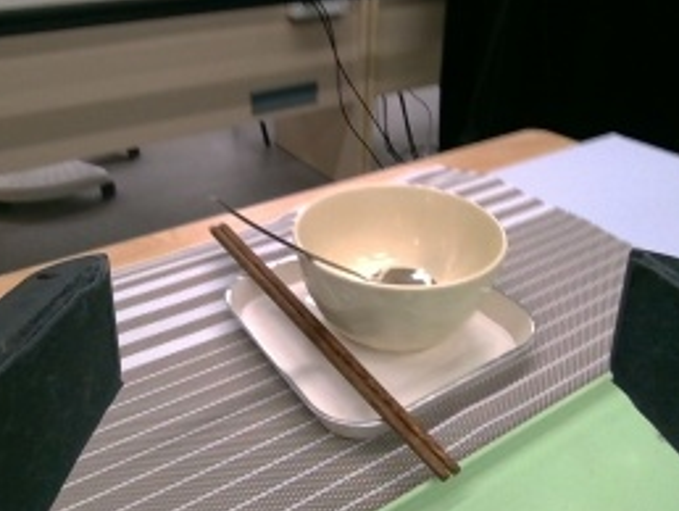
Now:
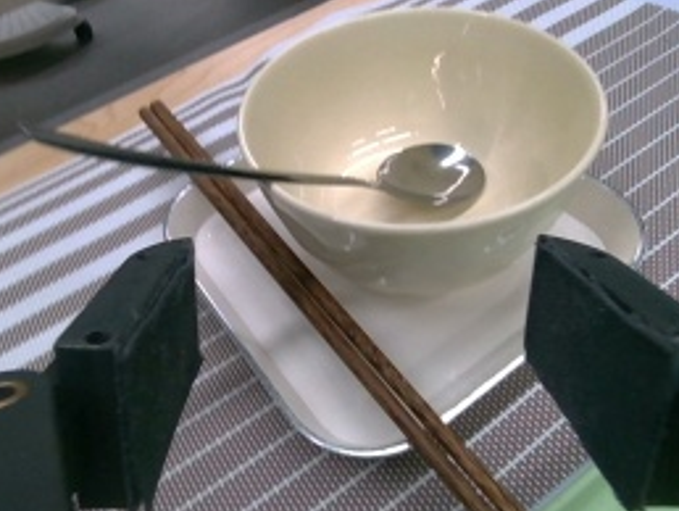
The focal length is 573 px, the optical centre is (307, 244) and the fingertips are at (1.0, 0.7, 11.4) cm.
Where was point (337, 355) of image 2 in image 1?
[340, 374]
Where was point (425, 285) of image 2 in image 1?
[398, 341]
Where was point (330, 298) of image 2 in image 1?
[336, 341]
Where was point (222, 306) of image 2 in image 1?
[262, 349]
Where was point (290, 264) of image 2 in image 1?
[312, 322]
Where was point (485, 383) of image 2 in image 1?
[434, 393]
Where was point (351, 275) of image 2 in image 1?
[353, 332]
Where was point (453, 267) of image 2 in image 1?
[417, 327]
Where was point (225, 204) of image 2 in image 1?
[270, 286]
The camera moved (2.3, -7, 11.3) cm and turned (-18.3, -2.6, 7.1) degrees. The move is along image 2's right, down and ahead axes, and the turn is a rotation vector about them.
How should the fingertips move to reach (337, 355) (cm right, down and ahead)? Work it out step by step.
In image 1: (340, 374)
Lens distortion: small
Corrected for the turn = (340, 374) rotated by (18.3, 2.6, -7.1) degrees = (370, 183)
Shift in y = 183 - 355 = -172 px
Pixels from centre = 183 - 244 = -61 px
Depth = (focal length * move down - pixels from centre * move ahead) / shift = (573 * (-7) - (-61) * 11.3) / (-172) = (-4011 - (-689.3)) / (-172) = -3321.7 / (-172) = 19.3 cm
Right of the camera = (x - centre x) * depth / focal length = (337 - 307) * 19.3 / 573 = 1.0 cm
Down from the camera = (y - centre y) * depth / focal length = (355 - 244) * 19.3 / 573 = 3.7 cm
Offset = (right, down, depth) - fingertips = (1.0, 3.7, 19.3) - (1.0, 0.7, 11.4) = (0.0, 3.0, 7.9) cm
Between the fingers? no
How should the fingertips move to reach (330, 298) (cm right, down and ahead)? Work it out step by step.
In image 1: (336, 341)
Lens distortion: small
Corrected for the turn = (336, 341) rotated by (18.3, 2.6, -7.1) degrees = (363, 151)
Shift in y = 151 - 298 = -147 px
Pixels from centre = 151 - 244 = -93 px
Depth = (focal length * move down - pixels from centre * move ahead) / shift = (573 * (-7) - (-93) * 11.3) / (-147) = (-4011 - (-1050.9)) / (-147) = -2960.1 / (-147) = 20.1 cm
Right of the camera = (x - centre x) * depth / focal length = (330 - 307) * 20.1 / 573 = 0.8 cm
Down from the camera = (y - centre y) * depth / focal length = (298 - 244) * 20.1 / 573 = 1.9 cm
Offset = (right, down, depth) - fingertips = (0.8, 1.9, 20.1) - (1.0, 0.7, 11.4) = (-0.2, 1.2, 8.7) cm
Between the fingers? no
